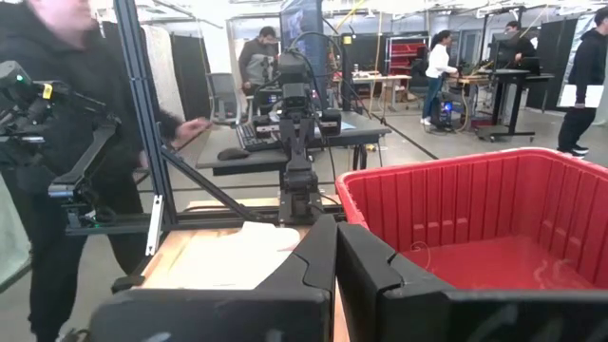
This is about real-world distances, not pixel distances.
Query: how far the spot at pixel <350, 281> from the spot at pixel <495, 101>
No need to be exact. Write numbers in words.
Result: four hundred eighty-three centimetres
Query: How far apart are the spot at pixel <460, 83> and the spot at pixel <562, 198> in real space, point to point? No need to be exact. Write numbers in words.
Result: four hundred fifty-one centimetres
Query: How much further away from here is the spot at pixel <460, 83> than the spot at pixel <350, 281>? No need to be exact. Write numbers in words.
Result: four hundred forty centimetres
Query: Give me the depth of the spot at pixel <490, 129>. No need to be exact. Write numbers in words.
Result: four hundred six centimetres
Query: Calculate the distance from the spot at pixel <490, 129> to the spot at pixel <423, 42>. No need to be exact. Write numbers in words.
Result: one hundred ninety-two centimetres
